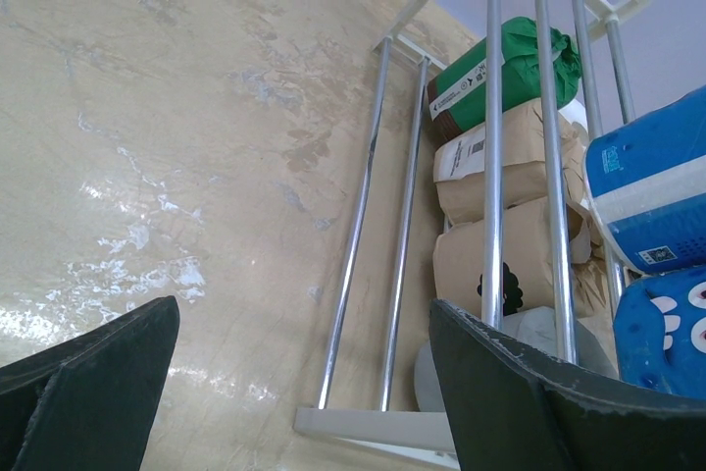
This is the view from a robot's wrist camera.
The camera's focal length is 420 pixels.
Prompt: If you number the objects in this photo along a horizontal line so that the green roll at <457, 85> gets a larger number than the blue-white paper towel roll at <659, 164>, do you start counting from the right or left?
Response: Right

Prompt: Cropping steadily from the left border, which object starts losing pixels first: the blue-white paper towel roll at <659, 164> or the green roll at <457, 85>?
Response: The green roll

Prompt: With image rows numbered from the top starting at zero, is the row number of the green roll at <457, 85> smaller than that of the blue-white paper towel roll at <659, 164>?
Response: Yes

